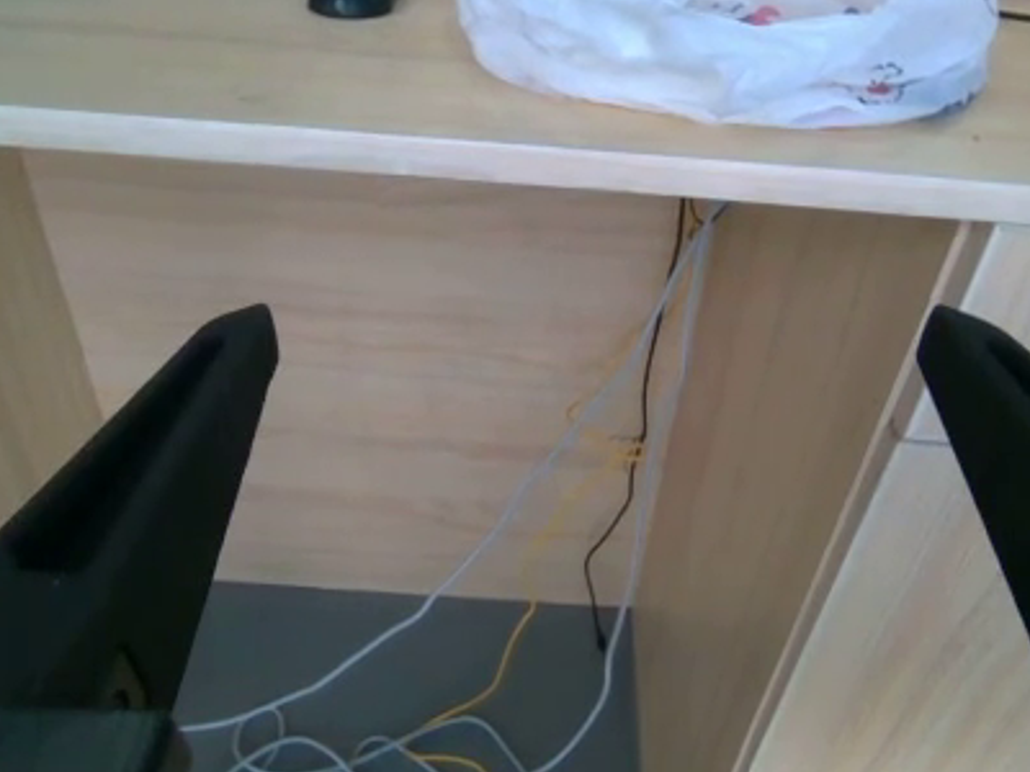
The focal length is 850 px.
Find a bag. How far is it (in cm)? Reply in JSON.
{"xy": [856, 45], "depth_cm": 37.9}
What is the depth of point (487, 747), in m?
1.18
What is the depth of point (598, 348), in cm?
103.2
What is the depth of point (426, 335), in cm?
104.0
